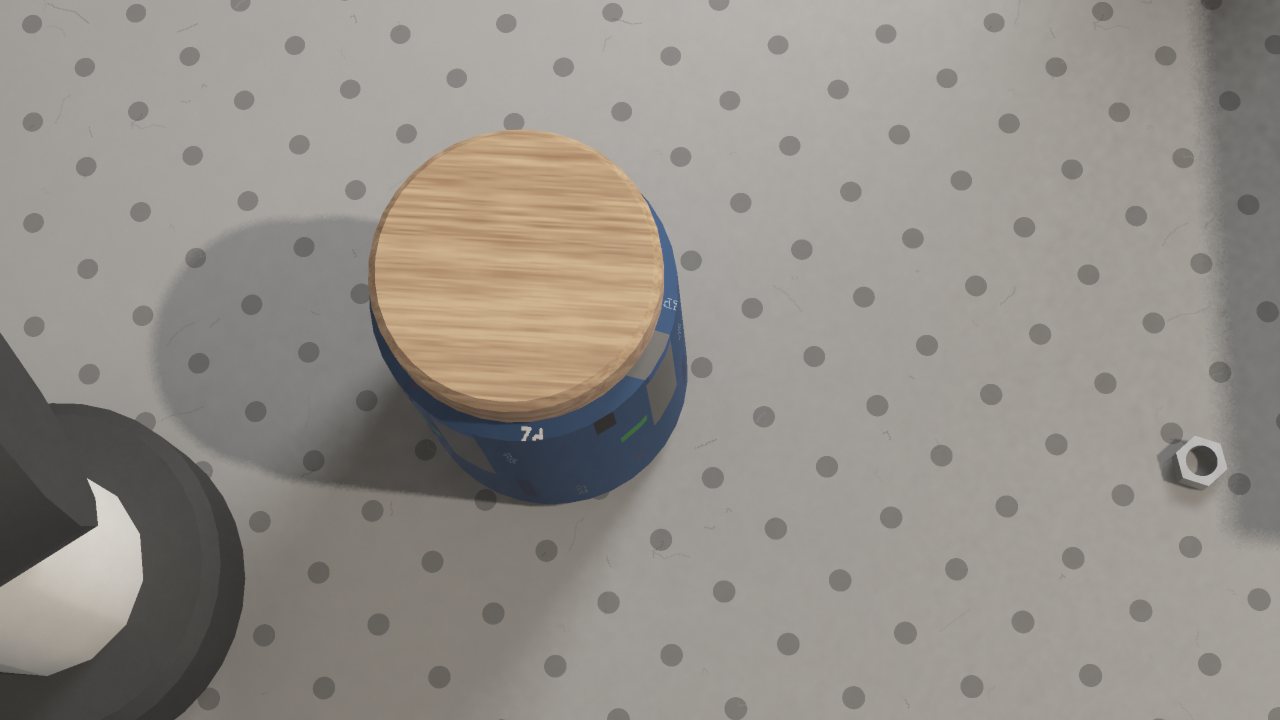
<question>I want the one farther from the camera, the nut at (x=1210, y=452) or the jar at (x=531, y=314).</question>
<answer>The nut</answer>
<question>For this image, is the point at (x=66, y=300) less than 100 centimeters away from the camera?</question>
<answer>Yes</answer>
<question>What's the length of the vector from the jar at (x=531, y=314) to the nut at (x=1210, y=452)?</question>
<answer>21.1 centimeters</answer>
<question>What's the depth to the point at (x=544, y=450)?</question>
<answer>48.3 centimeters</answer>
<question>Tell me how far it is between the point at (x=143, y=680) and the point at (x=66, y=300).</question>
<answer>12.9 centimeters</answer>
